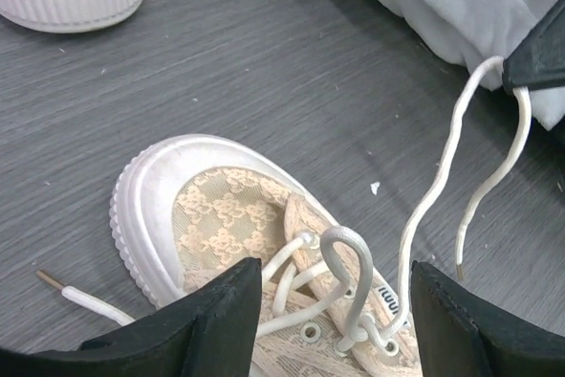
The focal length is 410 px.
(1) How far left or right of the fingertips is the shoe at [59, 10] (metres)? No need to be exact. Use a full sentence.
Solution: Taken left-right from the claw, the shoe at [59, 10] is located 0.15 m left.
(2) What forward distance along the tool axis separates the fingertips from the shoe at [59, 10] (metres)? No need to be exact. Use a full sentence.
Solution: The fingertips would draw level with the shoe at [59, 10] after a forward move of 0.14 m.
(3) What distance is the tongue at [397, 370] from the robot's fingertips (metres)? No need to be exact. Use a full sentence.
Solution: The gap from the gripper tips to the tongue at [397, 370] is around 0.06 m.
